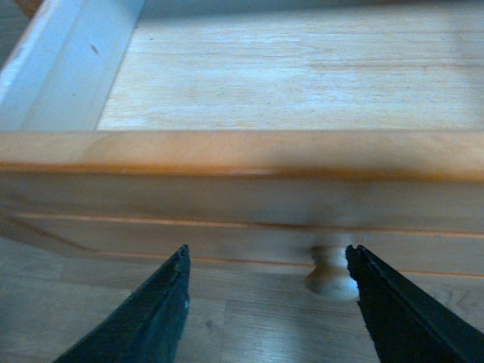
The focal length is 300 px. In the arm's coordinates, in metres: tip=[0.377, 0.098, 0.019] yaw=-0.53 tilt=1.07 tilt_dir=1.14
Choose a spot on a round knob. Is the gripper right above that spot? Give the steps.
Round knob: at (331, 275)
Going straight down, the gripper lands at: (289, 336)
Offset right in the image: about 0.022 m
Offset up in the image: about -0.004 m
Image right, in the arm's axes = (cos(yaw), sin(yaw)) = (cos(-0.53), sin(-0.53)) = (0.863, -0.506)
Image up, in the arm's axes = (-sin(yaw), cos(yaw)) = (0.506, 0.863)
Move = offset right * image right + offset up * image up = 0.022 * (0.863, -0.506) + (-0.004) * (0.506, 0.863) = (0.017, -0.015) m
Goal = tip + move = (0.377, 0.098) + (0.017, -0.015) = (0.394, 0.083) m
Distance to move = sqrt(0.017^2 + (-0.015)^2) = 0.023 m
Lined up (within 0.02 m)? 0.023 >= 0.02, so no
